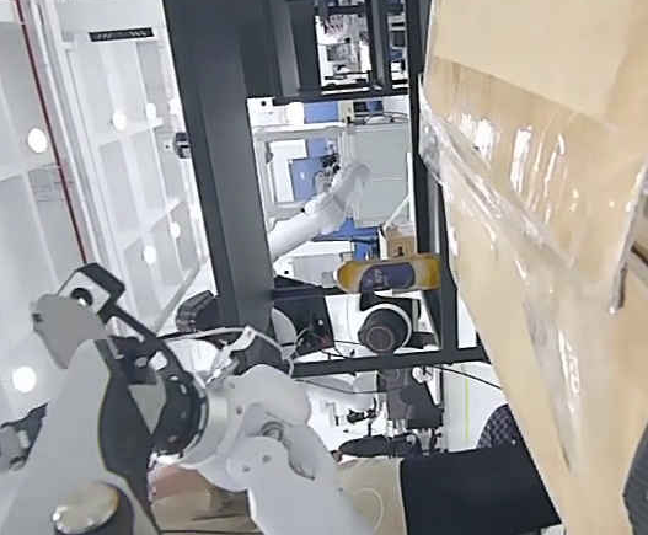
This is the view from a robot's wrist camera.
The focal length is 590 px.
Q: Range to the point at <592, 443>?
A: 172 mm
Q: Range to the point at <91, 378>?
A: 110 mm
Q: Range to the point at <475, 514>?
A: 829 mm
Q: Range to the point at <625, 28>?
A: 120 mm
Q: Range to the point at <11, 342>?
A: 4907 mm
